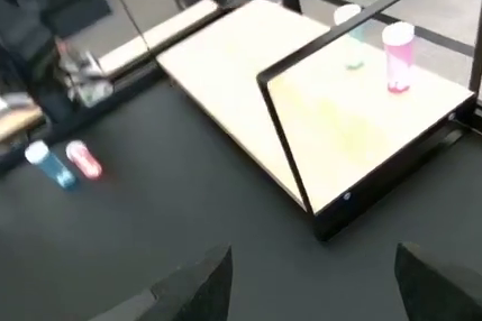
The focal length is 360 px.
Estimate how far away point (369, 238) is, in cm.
33.0
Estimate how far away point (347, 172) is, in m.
0.32
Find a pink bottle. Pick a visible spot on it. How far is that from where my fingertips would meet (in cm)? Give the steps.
Where the fingertips would meet: pixel (313, 255), depth ≈ 10.9 cm
Pink bottle: pixel (397, 35), depth ≈ 32.8 cm
Ahead = object depth − fingertip depth = 32.8 − 10.9 = 21.9 cm
Right of the fingertips ≈ 9.8 cm
Down from the fingertips ≈ -16.2 cm
Straight-line distance = √(ahead² + right² + down²) = √(21.9² + 9.8² + (-16.2)²) = 28.9 cm
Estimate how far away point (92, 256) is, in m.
0.40
